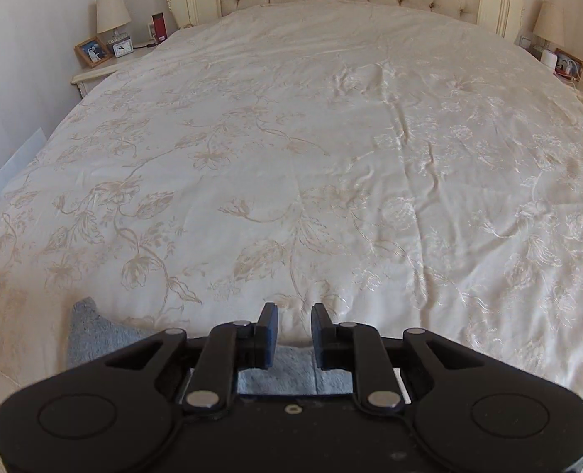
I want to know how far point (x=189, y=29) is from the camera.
47.3 inches.
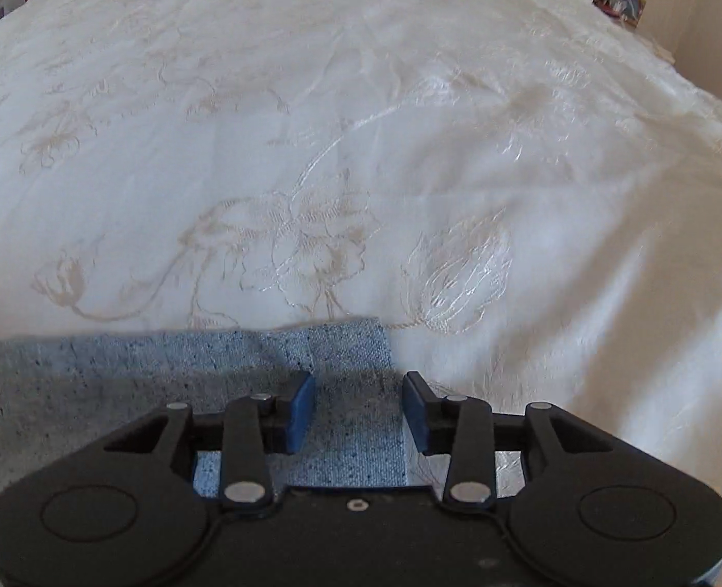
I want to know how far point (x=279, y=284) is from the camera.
5.8 inches.
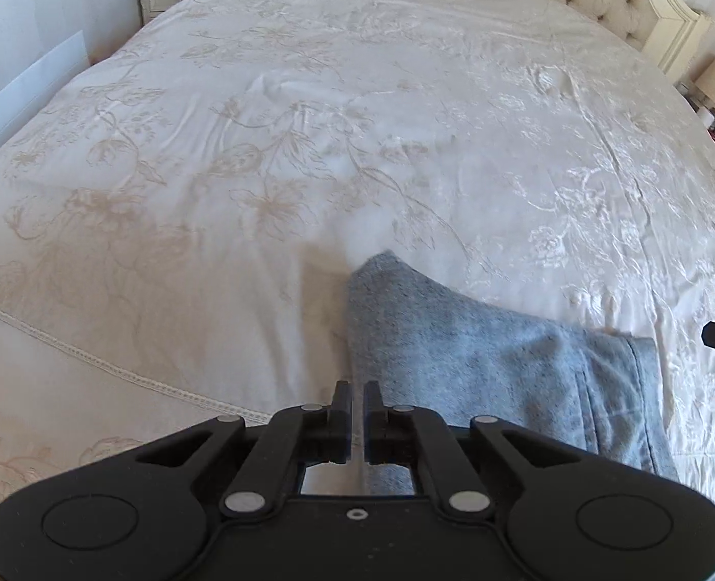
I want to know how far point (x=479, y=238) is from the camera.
14.6 inches.
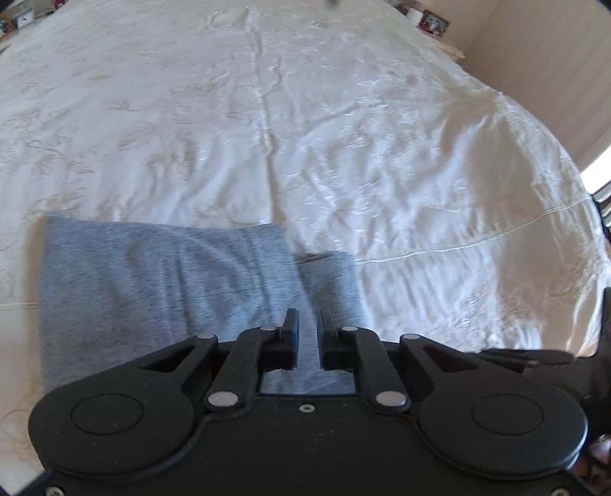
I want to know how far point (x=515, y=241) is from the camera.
16.9 inches.
